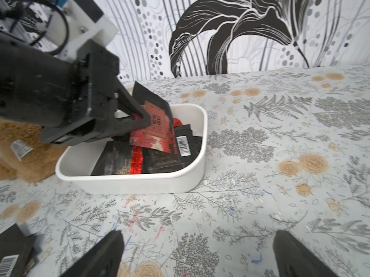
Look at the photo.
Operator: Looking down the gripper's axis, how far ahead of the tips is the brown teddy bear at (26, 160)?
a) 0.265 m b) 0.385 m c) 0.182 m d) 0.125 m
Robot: c
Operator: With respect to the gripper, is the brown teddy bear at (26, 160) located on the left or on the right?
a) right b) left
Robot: b
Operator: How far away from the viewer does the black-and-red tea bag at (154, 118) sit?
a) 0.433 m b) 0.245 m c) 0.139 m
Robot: b
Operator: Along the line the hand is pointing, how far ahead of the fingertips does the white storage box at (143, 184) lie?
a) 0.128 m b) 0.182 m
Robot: a
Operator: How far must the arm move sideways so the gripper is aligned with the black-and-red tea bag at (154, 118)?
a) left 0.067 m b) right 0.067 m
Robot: a
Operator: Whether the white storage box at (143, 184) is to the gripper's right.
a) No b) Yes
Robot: a
